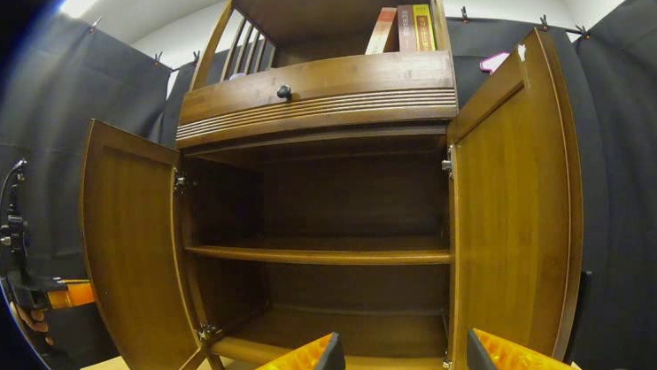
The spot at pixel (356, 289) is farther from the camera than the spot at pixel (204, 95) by 22.7cm.
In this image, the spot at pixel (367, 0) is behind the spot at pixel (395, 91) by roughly 26.9cm.
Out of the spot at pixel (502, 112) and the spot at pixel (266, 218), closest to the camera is the spot at pixel (502, 112).
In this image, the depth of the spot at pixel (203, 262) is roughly 62.2cm.
